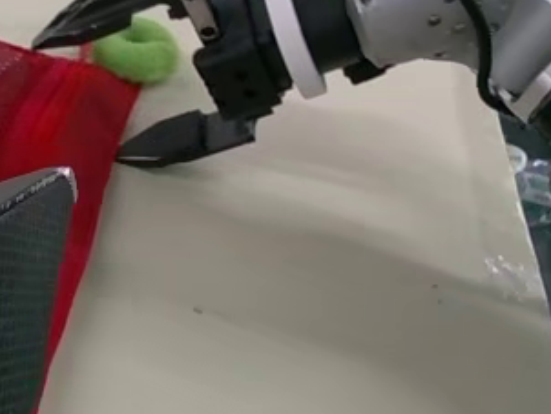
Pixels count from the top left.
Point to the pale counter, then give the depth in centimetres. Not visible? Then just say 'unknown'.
(303, 318), 30.9 centimeters

